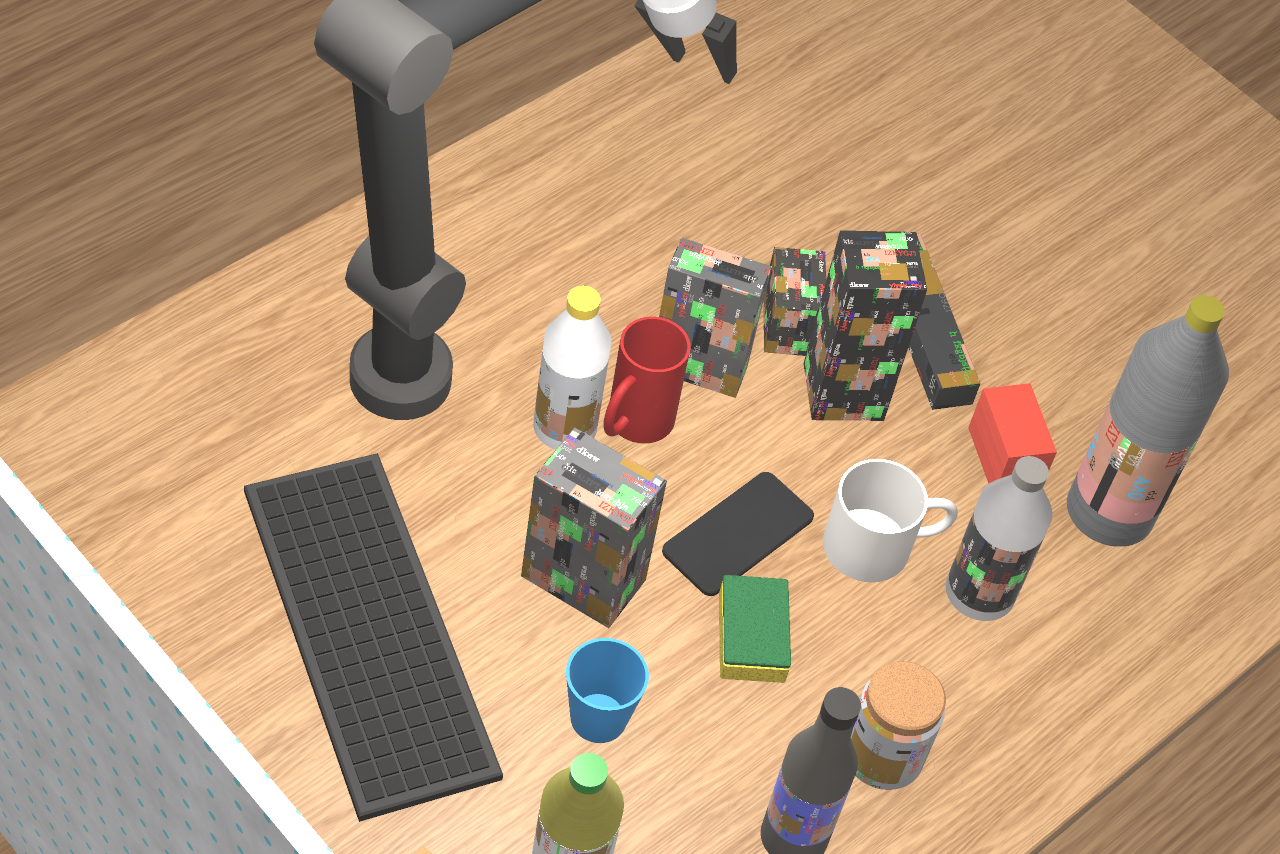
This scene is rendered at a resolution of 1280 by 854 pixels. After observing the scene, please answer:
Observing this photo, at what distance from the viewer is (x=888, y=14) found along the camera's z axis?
2694 mm

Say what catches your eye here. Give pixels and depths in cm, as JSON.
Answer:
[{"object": "block", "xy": [1009, 430], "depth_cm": 227.4}, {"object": "phone", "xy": [738, 533], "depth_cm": 223.6}]

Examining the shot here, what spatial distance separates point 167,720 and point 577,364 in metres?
0.533

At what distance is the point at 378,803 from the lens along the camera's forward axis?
202.1cm

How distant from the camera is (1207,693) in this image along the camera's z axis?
2199 mm

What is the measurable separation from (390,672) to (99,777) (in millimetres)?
284

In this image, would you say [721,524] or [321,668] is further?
[721,524]

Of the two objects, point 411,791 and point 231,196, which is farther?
point 231,196

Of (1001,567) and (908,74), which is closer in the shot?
(1001,567)

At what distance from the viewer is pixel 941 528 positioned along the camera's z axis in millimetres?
2238

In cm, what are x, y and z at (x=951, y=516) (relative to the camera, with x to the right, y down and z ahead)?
(29.2, 8.4, 222.1)

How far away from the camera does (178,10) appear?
342.4 cm

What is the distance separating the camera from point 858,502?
7.426ft

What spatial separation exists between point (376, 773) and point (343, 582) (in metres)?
0.196

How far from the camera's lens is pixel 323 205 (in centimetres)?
323.5

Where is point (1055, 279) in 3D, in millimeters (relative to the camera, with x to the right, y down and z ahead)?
(436, -155, 2483)

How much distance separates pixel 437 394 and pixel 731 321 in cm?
29.0

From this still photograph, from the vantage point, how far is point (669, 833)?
2051 millimetres
